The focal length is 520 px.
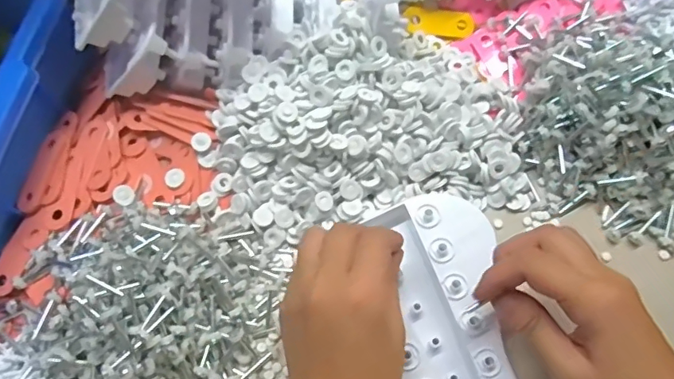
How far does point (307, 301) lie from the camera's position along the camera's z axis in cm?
29.6

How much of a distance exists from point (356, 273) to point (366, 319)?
0.088 feet

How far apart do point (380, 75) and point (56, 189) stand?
0.270 meters

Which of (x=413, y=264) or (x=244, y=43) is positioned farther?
(x=244, y=43)

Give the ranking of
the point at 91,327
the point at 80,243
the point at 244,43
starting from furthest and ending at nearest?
1. the point at 244,43
2. the point at 80,243
3. the point at 91,327

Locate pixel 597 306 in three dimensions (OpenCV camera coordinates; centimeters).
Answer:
(14.1, 6.4, 27.3)

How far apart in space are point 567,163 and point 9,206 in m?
0.439

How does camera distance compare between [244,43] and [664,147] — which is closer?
[664,147]

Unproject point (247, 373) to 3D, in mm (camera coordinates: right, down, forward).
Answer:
(-65, 137, 376)

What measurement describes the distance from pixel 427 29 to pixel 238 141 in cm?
19.9

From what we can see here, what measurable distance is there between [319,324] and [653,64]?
1.028 feet

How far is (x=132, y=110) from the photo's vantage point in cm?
44.2

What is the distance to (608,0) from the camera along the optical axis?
1.513 ft

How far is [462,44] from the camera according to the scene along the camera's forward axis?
46.2cm

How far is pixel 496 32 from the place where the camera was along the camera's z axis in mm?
455

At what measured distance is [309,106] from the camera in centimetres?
39.8

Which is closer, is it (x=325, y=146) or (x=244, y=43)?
(x=325, y=146)

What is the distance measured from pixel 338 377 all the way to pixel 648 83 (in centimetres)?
31.9

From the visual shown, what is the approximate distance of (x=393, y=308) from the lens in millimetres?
302

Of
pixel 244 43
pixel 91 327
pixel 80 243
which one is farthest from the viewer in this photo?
pixel 244 43

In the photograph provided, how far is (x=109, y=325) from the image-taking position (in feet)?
1.137

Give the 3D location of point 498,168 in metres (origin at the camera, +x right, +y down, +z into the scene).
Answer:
(0.129, -0.016, 0.409)

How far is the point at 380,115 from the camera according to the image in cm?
40.4
